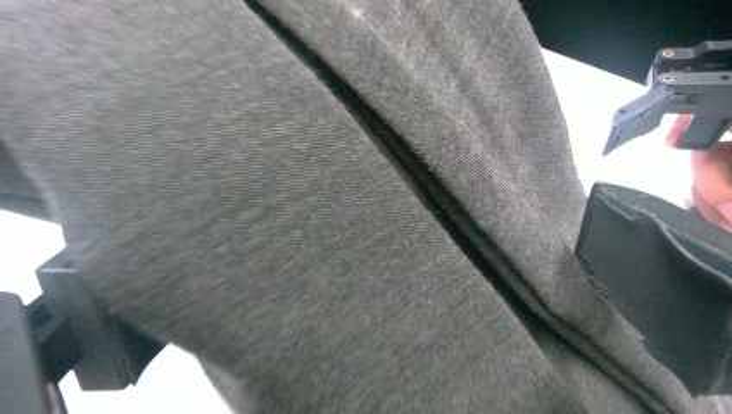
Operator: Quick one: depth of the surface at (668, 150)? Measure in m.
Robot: The depth is 0.32 m.
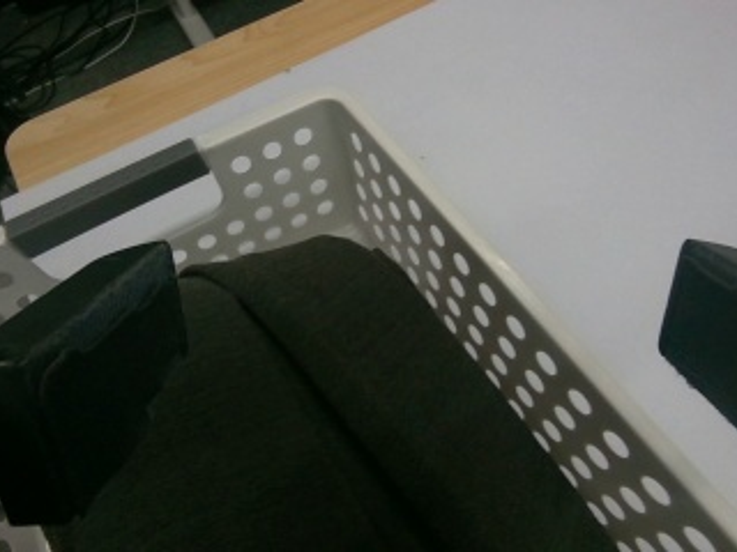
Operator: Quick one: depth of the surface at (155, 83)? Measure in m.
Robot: The depth is 0.40 m.
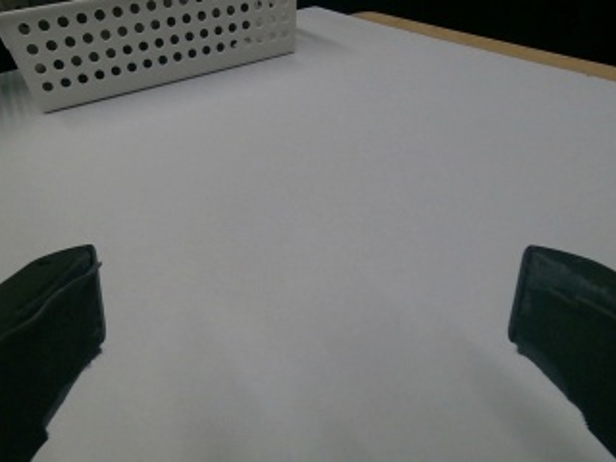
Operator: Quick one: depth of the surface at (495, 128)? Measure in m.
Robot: The depth is 0.32 m.
